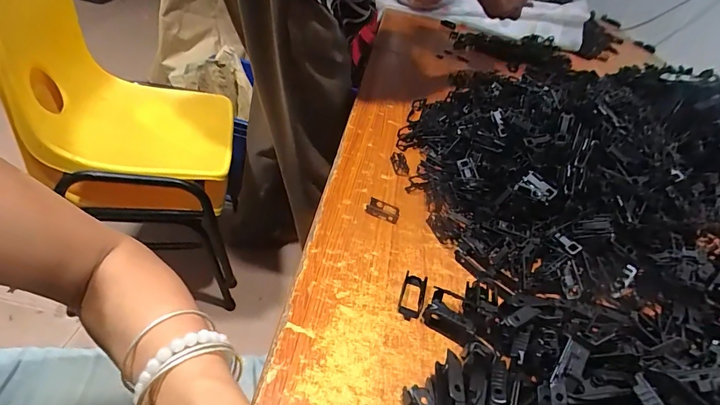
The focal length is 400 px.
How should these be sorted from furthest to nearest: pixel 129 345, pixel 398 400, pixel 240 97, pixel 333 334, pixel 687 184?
pixel 240 97 → pixel 687 184 → pixel 333 334 → pixel 398 400 → pixel 129 345

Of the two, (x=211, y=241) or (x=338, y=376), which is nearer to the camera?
(x=338, y=376)

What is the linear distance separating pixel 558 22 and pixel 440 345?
113.3cm

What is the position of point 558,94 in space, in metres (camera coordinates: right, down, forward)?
(0.280, -0.152, 0.563)

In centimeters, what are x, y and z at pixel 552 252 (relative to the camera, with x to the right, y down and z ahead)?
(21.9, 5.7, 45.7)

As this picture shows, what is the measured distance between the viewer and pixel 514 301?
1.286ft

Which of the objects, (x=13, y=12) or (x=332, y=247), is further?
(x=13, y=12)

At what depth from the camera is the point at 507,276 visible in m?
0.430

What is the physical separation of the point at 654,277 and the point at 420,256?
0.890 ft

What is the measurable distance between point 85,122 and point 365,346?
0.730 meters

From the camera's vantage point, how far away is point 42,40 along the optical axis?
0.739 m

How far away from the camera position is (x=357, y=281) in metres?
0.402

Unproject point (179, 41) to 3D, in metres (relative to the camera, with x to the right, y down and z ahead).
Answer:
(-0.644, -0.574, 1.428)

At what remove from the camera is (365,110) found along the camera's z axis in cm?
67.2

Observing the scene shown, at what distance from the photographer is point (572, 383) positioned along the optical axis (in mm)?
312

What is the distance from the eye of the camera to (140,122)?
2.783ft

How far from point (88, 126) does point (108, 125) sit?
34 millimetres

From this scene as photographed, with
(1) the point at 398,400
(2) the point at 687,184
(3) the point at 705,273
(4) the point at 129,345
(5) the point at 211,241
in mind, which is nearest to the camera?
(4) the point at 129,345

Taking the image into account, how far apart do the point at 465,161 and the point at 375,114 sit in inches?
8.07

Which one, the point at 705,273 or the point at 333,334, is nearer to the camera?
the point at 333,334

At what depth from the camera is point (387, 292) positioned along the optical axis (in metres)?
0.396

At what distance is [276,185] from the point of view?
3.358 ft

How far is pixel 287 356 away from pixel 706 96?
2.725ft
